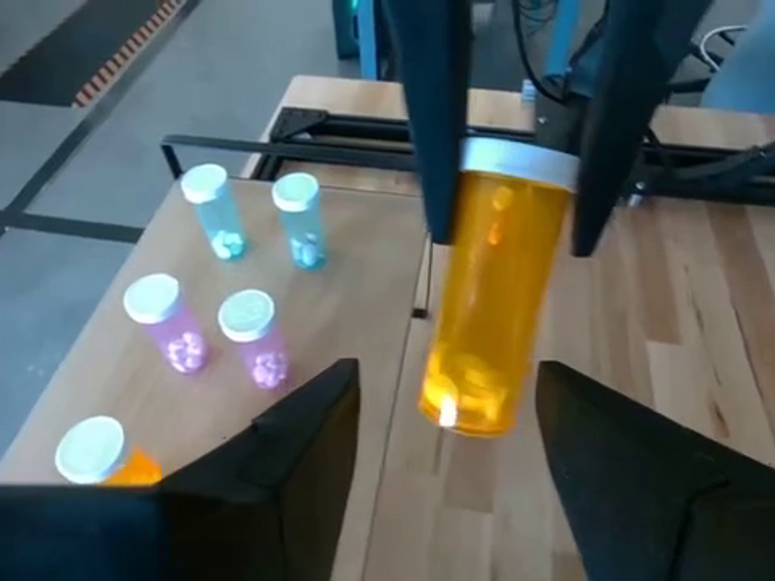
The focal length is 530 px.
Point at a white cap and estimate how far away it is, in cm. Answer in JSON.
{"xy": [92, 451], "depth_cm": 20.9}
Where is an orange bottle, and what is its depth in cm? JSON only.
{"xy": [515, 175], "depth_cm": 10.9}
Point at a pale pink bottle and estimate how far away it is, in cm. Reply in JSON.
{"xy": [154, 305], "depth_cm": 25.4}
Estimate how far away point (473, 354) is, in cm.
11.5
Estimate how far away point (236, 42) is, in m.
2.42
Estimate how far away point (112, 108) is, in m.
2.10
